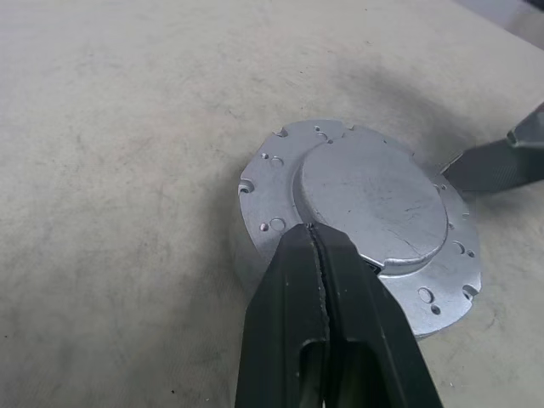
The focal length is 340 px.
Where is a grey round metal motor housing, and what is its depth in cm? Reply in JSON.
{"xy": [352, 180], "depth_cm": 12.3}
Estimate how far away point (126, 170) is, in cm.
14.3
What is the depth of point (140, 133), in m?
0.159
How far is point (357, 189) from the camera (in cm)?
12.0
